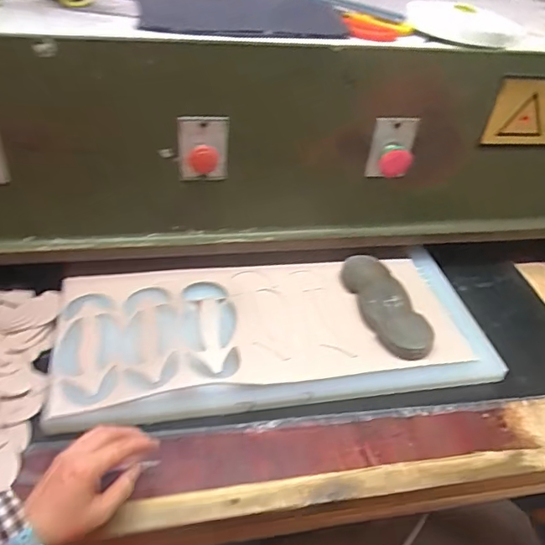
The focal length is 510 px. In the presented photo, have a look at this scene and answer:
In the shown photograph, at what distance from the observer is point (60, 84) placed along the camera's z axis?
595 mm

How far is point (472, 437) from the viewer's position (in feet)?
2.085

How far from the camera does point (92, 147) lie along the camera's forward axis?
651 mm

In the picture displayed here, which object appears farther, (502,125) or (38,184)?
(502,125)

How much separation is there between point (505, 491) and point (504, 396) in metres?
0.134

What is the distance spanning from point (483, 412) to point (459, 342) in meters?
0.097

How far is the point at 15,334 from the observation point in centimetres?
66.2

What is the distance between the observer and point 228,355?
25.62 inches

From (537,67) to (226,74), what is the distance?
43.5 cm

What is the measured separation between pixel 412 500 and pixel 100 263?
52.0 cm

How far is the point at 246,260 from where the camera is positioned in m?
0.797

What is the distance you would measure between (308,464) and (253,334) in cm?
18.2

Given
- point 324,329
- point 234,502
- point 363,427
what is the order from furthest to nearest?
1. point 324,329
2. point 363,427
3. point 234,502

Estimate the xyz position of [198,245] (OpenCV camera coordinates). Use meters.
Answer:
(-0.111, -0.041, 0.762)

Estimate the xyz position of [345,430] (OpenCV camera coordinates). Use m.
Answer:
(0.091, 0.196, 0.630)

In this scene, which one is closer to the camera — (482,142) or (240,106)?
(240,106)

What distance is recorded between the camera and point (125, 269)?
2.499 ft

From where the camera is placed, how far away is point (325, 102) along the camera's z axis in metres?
0.679

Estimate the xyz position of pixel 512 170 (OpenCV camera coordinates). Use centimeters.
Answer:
(38.9, -16.5, 82.3)

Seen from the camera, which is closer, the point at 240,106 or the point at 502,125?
the point at 240,106

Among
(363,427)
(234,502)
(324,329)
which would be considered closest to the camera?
(234,502)

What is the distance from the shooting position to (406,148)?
29.31 inches

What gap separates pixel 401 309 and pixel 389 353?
0.078 meters
